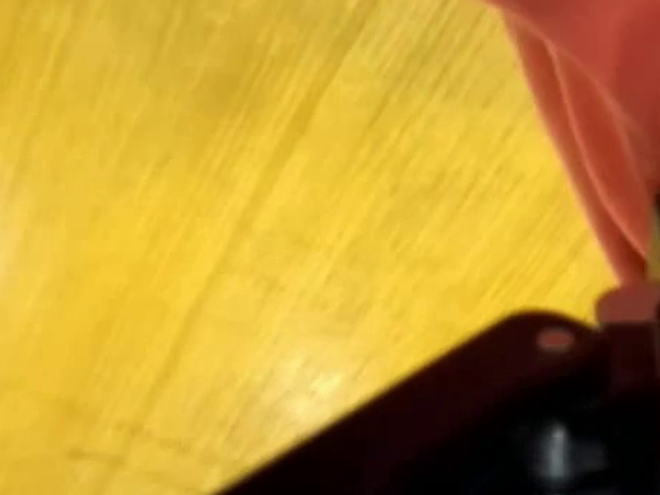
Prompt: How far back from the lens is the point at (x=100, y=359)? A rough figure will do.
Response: 65 cm

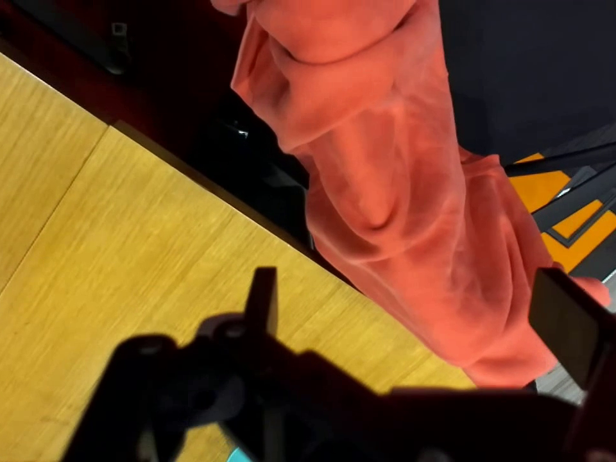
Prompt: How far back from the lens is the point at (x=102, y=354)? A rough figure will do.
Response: 59 cm

